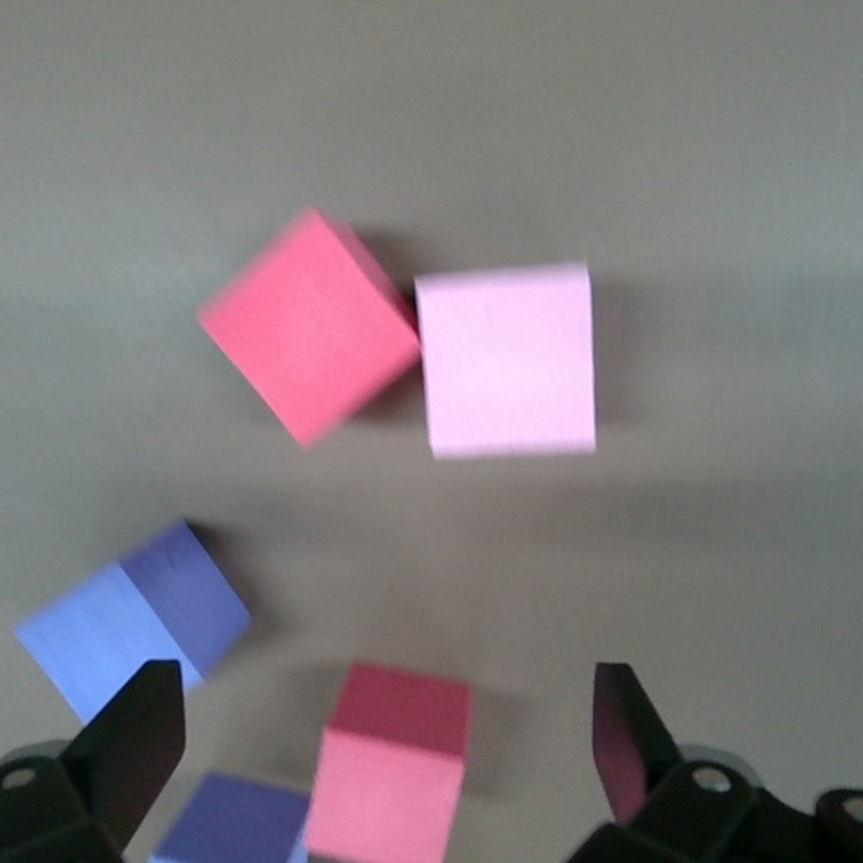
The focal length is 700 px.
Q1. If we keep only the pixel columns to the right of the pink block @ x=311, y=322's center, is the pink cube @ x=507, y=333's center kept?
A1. Yes.

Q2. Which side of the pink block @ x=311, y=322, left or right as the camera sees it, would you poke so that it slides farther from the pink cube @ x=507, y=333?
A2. Right.

